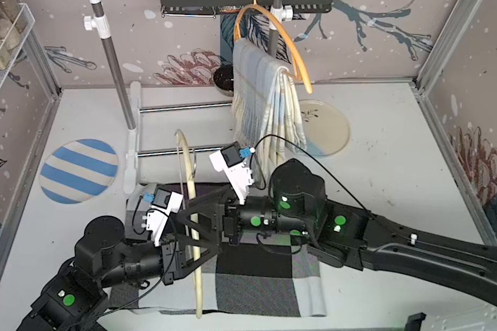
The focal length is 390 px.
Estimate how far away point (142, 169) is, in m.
1.042
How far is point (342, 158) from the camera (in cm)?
105.9
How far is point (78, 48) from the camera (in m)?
1.175
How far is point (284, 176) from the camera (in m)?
0.541
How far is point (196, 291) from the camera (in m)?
0.658
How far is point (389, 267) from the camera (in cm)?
51.6
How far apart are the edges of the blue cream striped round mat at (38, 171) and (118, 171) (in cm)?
21.4
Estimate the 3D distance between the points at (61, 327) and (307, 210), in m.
0.367
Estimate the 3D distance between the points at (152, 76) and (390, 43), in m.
0.757
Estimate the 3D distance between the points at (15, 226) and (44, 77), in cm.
47.3
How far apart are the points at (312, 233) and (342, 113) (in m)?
0.677
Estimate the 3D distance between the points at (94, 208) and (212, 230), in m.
0.488
